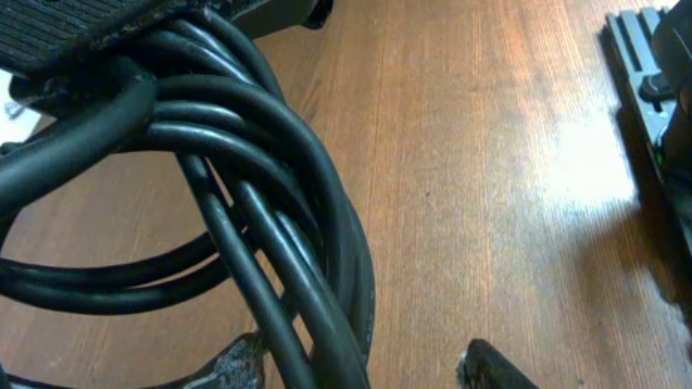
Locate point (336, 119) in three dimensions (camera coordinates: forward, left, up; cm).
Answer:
(53.8, 1.0, 8.3)

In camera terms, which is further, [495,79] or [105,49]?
[495,79]

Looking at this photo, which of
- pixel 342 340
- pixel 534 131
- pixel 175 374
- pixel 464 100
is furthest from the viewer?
pixel 464 100

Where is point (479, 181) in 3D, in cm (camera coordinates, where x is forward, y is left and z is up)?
(44.6, -12.5, 1.3)

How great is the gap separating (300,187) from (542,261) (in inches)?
13.17

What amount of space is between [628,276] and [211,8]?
1.207ft

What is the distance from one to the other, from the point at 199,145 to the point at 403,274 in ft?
1.09

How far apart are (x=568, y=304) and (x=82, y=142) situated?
1.198ft

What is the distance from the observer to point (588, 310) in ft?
1.17

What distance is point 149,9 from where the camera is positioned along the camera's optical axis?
99 mm

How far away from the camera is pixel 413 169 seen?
474mm

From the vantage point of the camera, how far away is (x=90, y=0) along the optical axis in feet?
0.31

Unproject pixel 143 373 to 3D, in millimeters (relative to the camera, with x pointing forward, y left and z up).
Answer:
(430, 175, -155)

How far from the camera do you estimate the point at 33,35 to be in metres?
0.09

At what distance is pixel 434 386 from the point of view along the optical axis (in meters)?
0.36

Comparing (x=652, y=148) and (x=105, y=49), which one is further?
(x=652, y=148)

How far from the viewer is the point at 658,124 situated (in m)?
0.40

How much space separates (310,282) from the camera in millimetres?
96

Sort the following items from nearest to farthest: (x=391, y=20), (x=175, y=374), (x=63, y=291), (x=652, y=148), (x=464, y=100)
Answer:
(x=63, y=291)
(x=652, y=148)
(x=175, y=374)
(x=464, y=100)
(x=391, y=20)

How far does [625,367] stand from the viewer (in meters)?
0.33

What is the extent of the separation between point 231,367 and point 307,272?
0.03 m

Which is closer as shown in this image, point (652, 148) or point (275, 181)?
point (275, 181)
